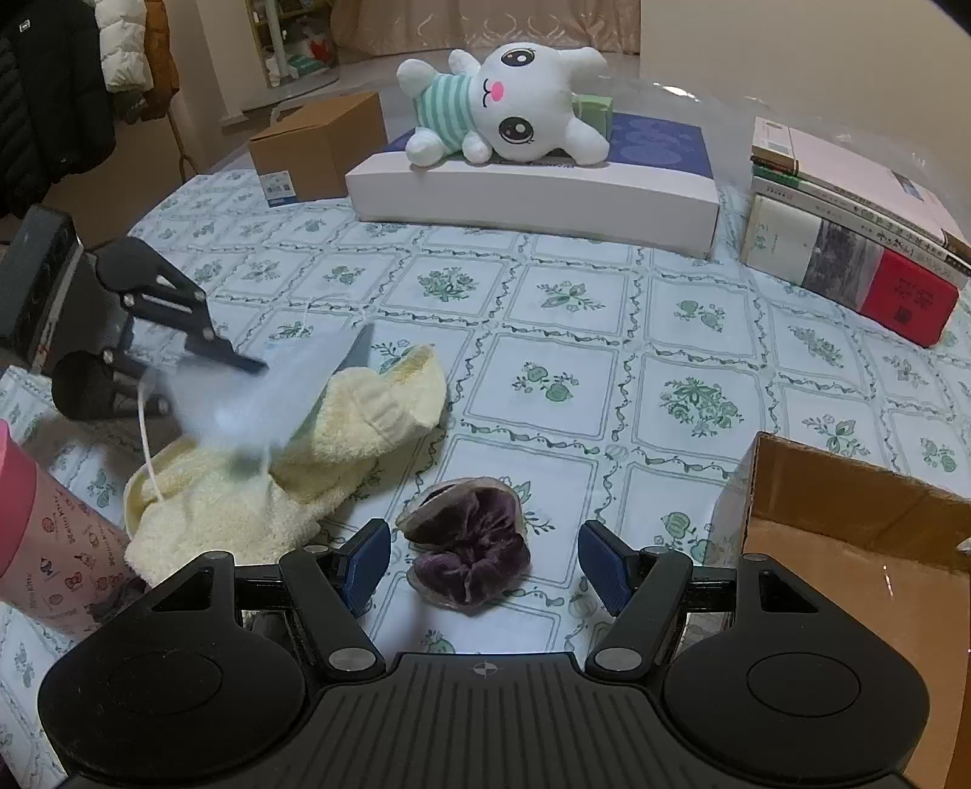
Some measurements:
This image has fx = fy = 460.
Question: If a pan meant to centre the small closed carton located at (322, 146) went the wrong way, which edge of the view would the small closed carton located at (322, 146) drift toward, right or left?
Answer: left

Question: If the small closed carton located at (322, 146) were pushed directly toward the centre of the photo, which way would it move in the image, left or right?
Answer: right

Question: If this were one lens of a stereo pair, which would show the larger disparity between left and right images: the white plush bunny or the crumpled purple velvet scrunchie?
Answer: the crumpled purple velvet scrunchie

